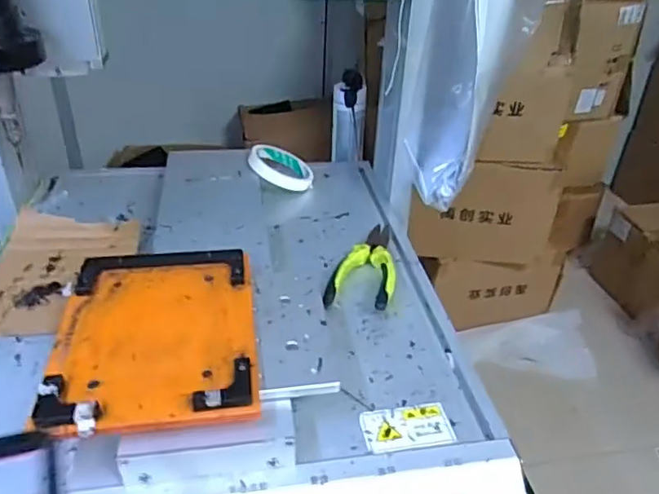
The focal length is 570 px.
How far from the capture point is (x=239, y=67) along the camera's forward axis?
7.162 ft

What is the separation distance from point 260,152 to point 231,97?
155.7 cm

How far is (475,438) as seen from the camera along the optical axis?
44.2 centimetres

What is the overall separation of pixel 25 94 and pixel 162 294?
1.833 meters

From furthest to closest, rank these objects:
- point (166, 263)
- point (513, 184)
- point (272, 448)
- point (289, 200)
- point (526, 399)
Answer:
point (526, 399), point (513, 184), point (289, 200), point (166, 263), point (272, 448)

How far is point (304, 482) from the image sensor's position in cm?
40.8

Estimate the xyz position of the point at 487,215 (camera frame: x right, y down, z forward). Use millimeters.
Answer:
(448, -89, 1614)

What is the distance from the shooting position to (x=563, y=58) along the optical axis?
1.405m

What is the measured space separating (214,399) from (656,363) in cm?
177.1

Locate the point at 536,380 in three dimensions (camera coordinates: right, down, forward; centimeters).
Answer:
(64.6, 41.6, 177.5)

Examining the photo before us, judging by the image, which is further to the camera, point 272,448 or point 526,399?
point 526,399

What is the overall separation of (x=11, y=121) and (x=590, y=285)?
1.931 metres

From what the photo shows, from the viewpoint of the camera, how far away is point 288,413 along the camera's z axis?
16.71 inches

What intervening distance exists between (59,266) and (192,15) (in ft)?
5.542

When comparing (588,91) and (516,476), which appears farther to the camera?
(588,91)

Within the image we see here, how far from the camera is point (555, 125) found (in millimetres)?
1480

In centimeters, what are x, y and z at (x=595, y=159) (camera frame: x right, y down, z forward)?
(96.0, -31.6, 204.6)

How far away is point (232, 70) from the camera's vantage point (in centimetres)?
219.0

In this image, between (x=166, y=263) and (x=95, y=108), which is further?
(x=95, y=108)

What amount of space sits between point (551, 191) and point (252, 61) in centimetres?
122.4

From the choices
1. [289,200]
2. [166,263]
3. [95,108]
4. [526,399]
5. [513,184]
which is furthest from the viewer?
[95,108]

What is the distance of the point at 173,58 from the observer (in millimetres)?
2129

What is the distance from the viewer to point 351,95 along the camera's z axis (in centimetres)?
84.3
